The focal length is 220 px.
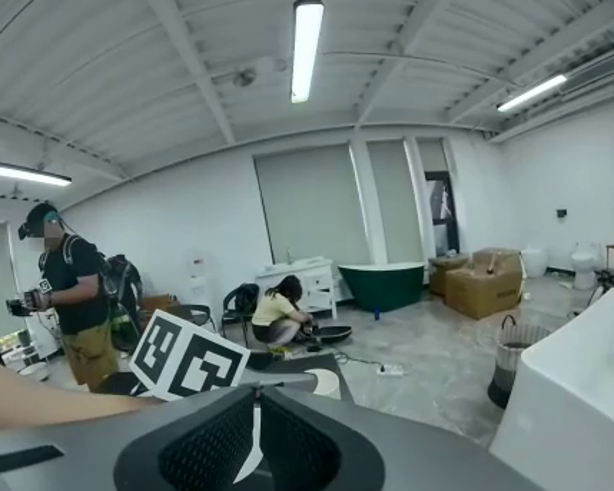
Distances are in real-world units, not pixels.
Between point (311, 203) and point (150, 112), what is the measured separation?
2.48 meters

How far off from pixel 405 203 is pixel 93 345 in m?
4.20

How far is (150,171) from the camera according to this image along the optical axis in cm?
279.6

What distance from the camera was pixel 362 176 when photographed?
3418mm

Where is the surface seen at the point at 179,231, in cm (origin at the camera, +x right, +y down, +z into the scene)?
(-194.8, -27.0, 299.0)

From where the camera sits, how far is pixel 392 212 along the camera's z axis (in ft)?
11.66

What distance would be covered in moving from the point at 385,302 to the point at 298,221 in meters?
1.72

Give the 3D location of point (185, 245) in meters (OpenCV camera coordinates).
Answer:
(-1.858, -0.040, 3.000)

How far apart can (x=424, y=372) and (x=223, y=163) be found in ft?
11.58

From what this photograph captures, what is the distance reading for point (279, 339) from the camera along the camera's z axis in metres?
2.02

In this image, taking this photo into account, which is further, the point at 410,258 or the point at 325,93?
the point at 410,258

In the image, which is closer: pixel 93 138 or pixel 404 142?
pixel 93 138

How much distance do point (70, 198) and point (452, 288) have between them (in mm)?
6183

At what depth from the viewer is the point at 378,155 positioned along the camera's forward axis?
354.6 cm

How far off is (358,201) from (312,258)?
1.18m

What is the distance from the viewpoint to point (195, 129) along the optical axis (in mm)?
2574

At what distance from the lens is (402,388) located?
1302mm

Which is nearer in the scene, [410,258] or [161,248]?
[161,248]

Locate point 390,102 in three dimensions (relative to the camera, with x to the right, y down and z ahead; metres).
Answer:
(1.284, -2.128, 3.003)

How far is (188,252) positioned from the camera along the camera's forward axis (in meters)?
3.01

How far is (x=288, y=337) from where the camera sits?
6.630 ft
